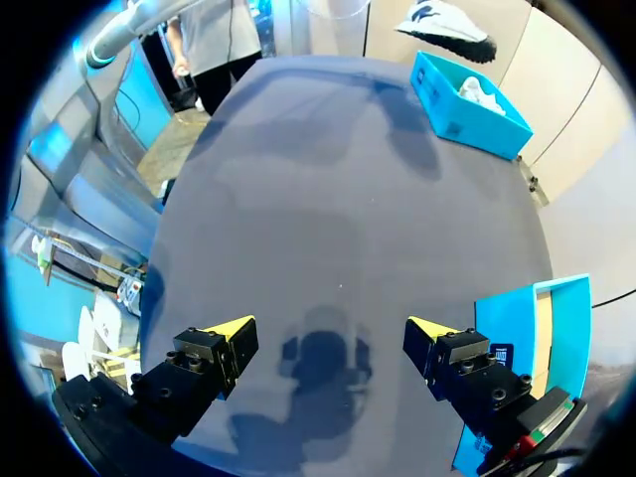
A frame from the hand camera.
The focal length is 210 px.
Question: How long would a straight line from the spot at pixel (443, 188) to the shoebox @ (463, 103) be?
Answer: approx. 0.223 meters

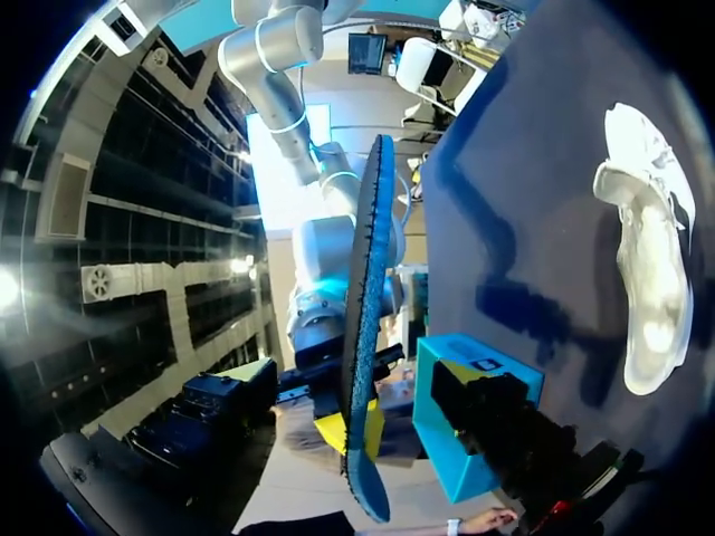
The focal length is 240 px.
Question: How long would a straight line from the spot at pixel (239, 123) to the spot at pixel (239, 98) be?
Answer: approx. 0.661 meters

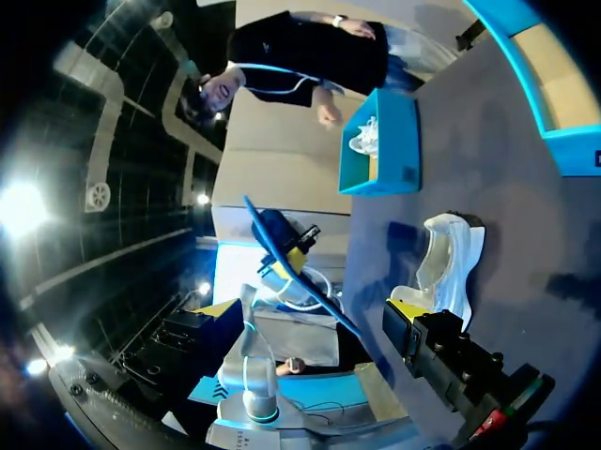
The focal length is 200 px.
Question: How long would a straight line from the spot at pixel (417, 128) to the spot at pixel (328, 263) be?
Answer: approx. 1.895 meters

